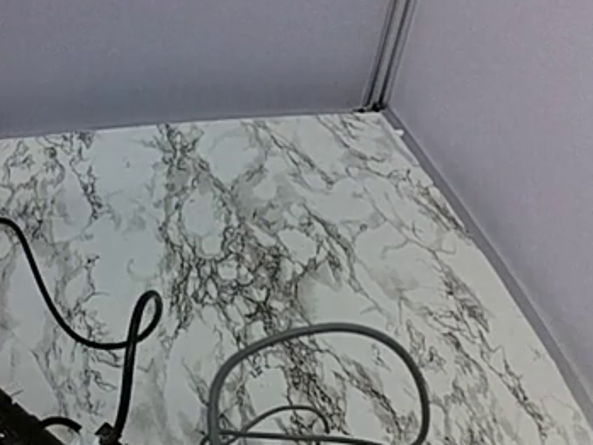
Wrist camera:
In this image, the depth of the spot at (546, 313) is roughly 0.682 metres.
The spot at (575, 202) appears at a camera distance of 0.630 metres.
The segment joining the spot at (546, 313) and the spot at (45, 289) has a length of 0.586 metres.
